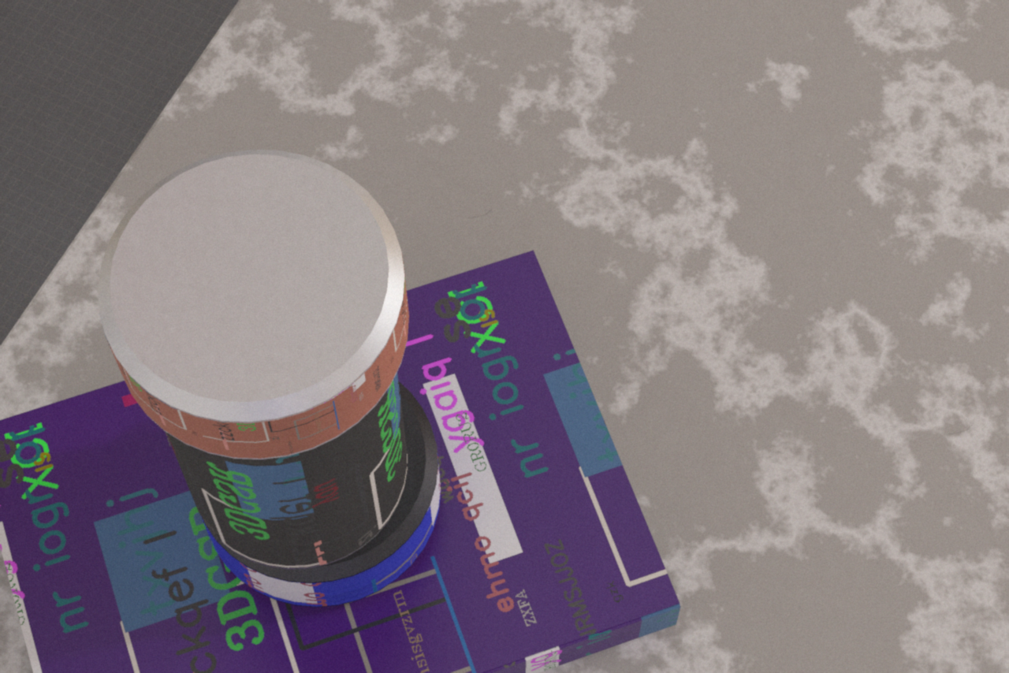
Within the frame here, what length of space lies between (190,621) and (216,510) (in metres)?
0.08

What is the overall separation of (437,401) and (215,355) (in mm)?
199

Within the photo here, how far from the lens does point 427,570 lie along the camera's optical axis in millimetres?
692

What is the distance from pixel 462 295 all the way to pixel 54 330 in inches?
6.28

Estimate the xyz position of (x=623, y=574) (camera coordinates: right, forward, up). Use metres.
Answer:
(0.042, 0.691, -0.084)

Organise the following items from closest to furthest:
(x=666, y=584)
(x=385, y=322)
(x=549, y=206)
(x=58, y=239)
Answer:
(x=385, y=322), (x=666, y=584), (x=549, y=206), (x=58, y=239)

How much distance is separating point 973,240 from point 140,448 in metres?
0.33

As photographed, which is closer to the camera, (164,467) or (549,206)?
(164,467)

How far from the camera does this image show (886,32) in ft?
2.68

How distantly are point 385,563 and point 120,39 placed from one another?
1015 millimetres

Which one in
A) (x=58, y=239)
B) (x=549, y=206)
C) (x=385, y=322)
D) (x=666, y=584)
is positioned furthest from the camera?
(x=58, y=239)

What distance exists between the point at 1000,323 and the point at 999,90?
4.22 inches

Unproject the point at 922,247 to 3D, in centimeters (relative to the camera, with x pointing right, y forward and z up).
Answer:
(16.5, 77.3, 3.5)

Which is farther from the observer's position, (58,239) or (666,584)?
(58,239)

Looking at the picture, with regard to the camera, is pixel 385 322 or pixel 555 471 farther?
pixel 555 471

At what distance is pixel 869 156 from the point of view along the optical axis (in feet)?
2.59

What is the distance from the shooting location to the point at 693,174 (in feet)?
2.58

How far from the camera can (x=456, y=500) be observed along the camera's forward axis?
704 mm

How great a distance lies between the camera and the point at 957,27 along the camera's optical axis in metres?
0.82

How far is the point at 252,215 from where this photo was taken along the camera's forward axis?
21.59 inches

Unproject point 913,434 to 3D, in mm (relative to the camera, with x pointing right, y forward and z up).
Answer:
(154, 738, -37)

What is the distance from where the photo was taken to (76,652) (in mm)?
680

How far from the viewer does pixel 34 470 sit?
2.326 feet
